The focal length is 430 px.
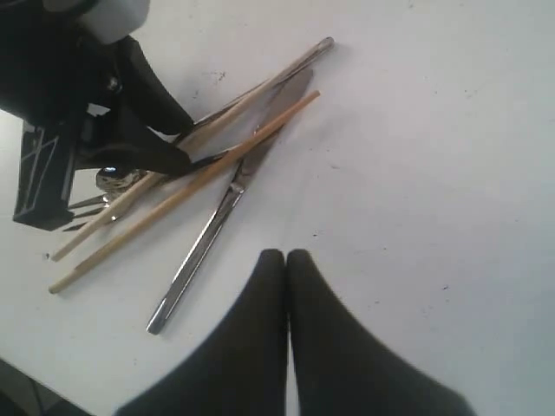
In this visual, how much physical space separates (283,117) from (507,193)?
0.493 feet

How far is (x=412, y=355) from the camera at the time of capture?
245mm

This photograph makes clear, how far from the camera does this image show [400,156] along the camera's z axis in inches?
11.03

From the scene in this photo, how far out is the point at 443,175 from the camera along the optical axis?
0.27m

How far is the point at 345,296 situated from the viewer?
26.3cm

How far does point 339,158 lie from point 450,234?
84mm

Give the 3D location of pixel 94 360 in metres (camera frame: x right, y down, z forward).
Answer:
(-0.123, 0.115, 0.289)

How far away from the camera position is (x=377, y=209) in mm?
273

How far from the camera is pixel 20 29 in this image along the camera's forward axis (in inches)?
7.25

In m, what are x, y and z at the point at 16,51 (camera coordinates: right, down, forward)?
(-0.112, -0.059, 0.185)

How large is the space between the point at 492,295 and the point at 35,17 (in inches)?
10.63

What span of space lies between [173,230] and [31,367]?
136 mm

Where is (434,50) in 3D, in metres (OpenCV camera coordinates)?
(0.109, -0.096, 0.298)

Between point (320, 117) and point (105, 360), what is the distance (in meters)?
0.22

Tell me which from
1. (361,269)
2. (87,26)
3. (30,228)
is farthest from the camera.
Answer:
(30,228)

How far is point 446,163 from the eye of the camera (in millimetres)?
272

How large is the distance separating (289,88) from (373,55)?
64 millimetres

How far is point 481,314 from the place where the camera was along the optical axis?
9.55 inches

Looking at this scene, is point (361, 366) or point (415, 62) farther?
point (415, 62)

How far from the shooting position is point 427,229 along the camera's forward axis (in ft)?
0.86

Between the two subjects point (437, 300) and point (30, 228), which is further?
point (30, 228)

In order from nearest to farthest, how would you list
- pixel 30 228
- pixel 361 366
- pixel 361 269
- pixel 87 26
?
pixel 361 366 < pixel 87 26 < pixel 361 269 < pixel 30 228

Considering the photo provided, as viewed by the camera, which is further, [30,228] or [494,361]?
[30,228]
